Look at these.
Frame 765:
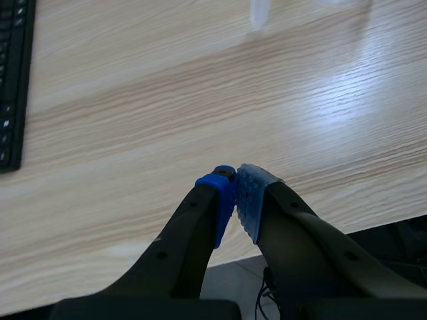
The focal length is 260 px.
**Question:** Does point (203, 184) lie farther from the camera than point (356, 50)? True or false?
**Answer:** false

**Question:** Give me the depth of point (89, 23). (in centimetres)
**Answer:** about 32.2 cm

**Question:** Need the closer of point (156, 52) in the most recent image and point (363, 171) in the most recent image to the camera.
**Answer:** point (363, 171) in the most recent image

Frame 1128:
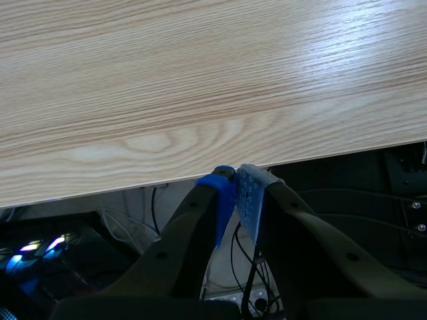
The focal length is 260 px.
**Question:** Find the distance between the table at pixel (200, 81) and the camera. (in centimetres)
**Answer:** about 18.7 cm

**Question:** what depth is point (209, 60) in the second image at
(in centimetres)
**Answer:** about 18.8 cm

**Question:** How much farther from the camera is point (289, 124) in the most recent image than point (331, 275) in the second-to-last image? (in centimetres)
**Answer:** 11.3 cm

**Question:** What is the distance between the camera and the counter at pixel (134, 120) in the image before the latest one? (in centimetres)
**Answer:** about 26.6 cm

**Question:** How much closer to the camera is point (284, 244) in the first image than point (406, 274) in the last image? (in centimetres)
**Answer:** 24.3 cm

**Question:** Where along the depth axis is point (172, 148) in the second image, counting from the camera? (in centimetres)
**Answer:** about 18.5 cm

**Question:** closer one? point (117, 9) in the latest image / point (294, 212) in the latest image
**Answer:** point (294, 212) in the latest image

